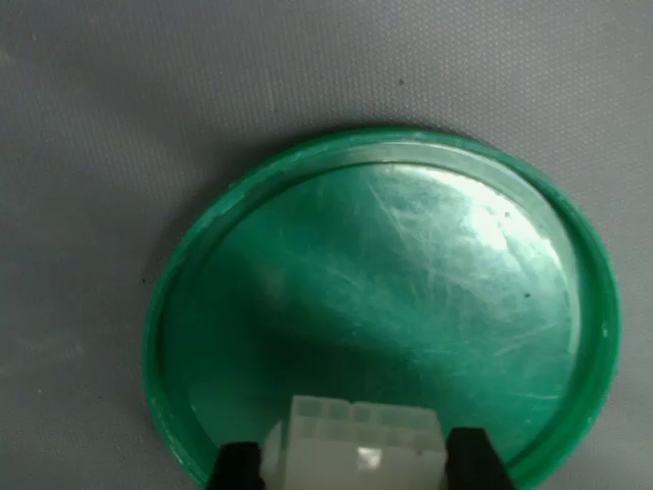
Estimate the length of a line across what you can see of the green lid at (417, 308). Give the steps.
Actual span ≈ 10.4 cm
Edges: (151, 304), (619, 312)
Span in the image = √((619 − 151)² + (312 − 304)²) = 468 px
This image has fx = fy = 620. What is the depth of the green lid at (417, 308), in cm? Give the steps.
Distance = focal length × actual span ÷ span in the image = 620 × 10.4 ÷ 468 = 13.8 cm
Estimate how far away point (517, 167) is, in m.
0.128
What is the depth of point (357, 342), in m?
0.143
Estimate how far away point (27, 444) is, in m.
0.155
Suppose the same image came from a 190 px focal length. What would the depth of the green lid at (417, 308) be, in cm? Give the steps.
Distance = focal length × actual span ÷ span in the image = 190 × 10.4 ÷ 468 = 4.2 cm
